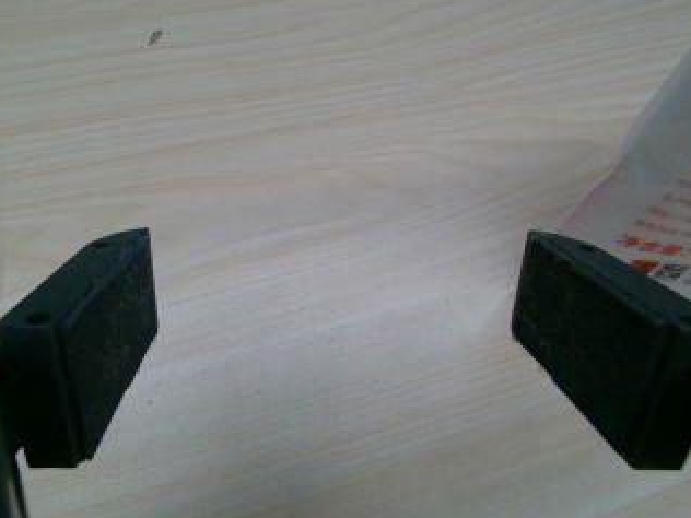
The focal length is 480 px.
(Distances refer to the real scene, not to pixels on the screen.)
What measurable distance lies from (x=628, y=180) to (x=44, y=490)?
0.611ft

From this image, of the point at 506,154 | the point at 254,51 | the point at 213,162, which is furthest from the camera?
the point at 254,51

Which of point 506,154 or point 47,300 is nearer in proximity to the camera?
point 47,300

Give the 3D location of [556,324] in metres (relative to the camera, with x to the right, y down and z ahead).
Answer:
(0.042, 0.013, 0.099)

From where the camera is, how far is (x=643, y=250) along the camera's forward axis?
155mm

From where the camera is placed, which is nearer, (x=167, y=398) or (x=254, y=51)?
(x=167, y=398)

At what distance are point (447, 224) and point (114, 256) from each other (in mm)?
142

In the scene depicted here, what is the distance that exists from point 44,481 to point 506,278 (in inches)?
6.65

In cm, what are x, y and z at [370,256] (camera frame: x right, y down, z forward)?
(0.9, -0.1, 18.7)

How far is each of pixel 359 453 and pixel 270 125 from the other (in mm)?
151

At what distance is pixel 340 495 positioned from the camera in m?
0.14

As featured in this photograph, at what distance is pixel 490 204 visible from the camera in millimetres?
208

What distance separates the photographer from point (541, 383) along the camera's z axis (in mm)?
164

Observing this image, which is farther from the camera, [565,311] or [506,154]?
[506,154]

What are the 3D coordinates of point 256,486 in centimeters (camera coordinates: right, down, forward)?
(-2.6, 6.6, 13.6)

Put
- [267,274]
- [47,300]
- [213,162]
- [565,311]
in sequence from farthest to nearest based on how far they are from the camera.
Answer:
[213,162] → [267,274] → [565,311] → [47,300]

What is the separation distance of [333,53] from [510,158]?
112mm

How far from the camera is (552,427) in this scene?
0.513 ft

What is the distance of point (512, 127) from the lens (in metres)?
0.24

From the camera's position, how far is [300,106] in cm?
23.3

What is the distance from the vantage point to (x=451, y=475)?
0.14 m

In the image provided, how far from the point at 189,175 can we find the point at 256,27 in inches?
4.75

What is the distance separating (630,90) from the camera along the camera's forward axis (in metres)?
0.27
